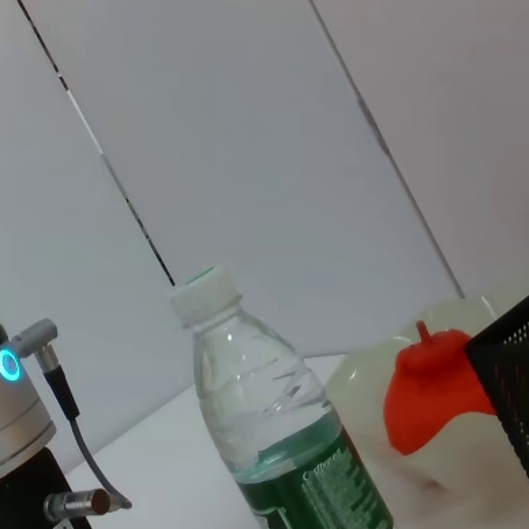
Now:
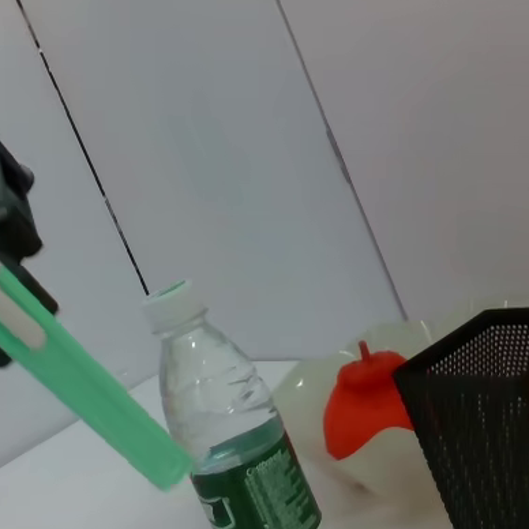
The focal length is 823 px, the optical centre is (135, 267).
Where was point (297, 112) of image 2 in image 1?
[323, 83]
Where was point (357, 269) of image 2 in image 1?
[404, 247]
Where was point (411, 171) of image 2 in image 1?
[454, 132]
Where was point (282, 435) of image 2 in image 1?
[340, 432]
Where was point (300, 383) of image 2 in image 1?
[353, 375]
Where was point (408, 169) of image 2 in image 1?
[451, 131]
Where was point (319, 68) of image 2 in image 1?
[343, 32]
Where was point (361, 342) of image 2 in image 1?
[419, 323]
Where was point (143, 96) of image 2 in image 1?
[158, 88]
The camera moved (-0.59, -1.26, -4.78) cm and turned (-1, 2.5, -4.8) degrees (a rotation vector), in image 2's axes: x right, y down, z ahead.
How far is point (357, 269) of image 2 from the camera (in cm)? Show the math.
Match in image 1: (404, 247)
Lens distortion: small
With the camera's turn undone = (404, 247) rotated by (1, -2.5, 4.8) degrees = (366, 254)
Disparity in y = 254 − 269 = -15 px
Pixels from centre = 254 − 267 = -13 px
Depth = (focal length × move down − pixels from centre × move ahead) / disparity = (823 × (-1.26) − (-13) × (-4.78)) / (-15) = (-1036.98 − 62.14) / (-15) = -1099.12 / (-15) = 73.3 cm
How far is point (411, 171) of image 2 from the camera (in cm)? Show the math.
Match in image 1: (454, 132)
Lens distortion: small
With the camera's turn undone = (454, 132) rotated by (1, -2.5, 4.8) degrees = (425, 145)
Disparity in y = 145 − 171 = -26 px
Pixels from centre = 145 − 267 = -122 px
Depth = (focal length × move down − pixels from centre × move ahead) / disparity = (823 × (-1.26) − (-122) × (-4.78)) / (-26) = (-1036.98 − 583.16) / (-26) = -1620.14 / (-26) = 62.3 cm
